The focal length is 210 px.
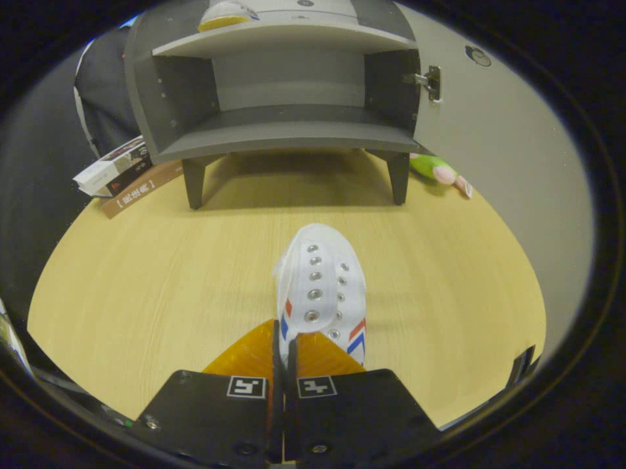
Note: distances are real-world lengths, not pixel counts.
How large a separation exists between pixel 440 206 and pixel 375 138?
0.182m

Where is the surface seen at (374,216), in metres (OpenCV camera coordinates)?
(0.083, -0.028, 0.277)

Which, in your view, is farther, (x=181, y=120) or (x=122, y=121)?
(x=122, y=121)

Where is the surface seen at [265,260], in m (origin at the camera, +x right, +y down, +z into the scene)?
(-0.050, 0.031, 0.220)

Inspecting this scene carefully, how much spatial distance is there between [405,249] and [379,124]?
200 millimetres

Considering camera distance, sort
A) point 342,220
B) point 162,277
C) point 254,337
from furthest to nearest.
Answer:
point 342,220 > point 162,277 > point 254,337

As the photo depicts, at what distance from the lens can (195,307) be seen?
0.565 ft

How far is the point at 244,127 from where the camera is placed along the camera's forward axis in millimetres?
232

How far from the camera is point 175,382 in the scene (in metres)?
0.052

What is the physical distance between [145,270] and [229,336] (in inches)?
6.11

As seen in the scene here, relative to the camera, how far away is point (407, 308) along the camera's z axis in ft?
0.579

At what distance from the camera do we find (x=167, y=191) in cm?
33.9

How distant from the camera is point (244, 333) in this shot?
0.157 meters

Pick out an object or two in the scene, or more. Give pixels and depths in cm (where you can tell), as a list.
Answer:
- open cabinet [279, 130]: 21.7 cm
- shoe cabinet [279, 85]: 34.0 cm
- wooden table [149, 286]: 18.5 cm
- white shoe [322, 286]

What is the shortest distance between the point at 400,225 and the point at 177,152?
29.1 centimetres

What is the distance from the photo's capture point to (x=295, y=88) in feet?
1.153

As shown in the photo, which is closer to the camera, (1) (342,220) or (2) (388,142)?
(2) (388,142)

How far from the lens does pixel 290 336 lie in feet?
0.395
